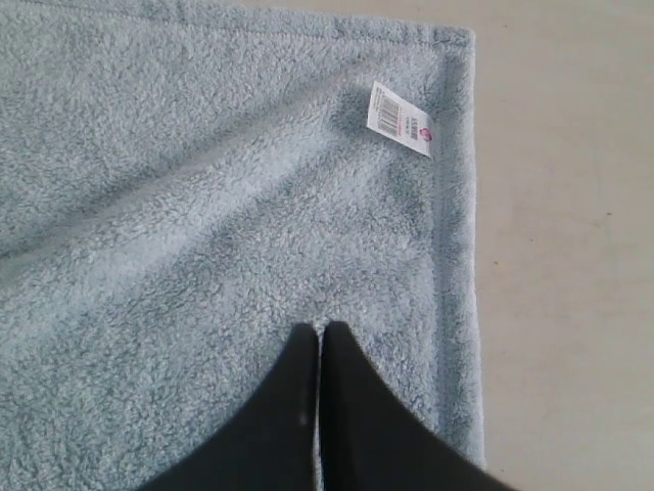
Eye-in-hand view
Q1. Can you tell if the tag at (x=400, y=121) is more than 5 inches away from the camera? True or false?
A1. true

Q2. Can you tell if the towel at (x=203, y=204) is more than 6.9 inches away from the camera? True or false?
A2. true

Q3. Can you tell if the surface at (x=619, y=429) is more than 20 inches away from the camera? True or false?
A3. false

Q4. Can you tell if the surface at (x=42, y=123) is more than 5 inches away from the camera? True or false?
A4. true

Q5. Can you tell if the surface at (x=144, y=36) is more than 5 inches away from the camera? True or false?
A5. true

Q6. Can you tell if the surface at (x=95, y=133) is more than 20 inches away from the camera? True or false?
A6. false

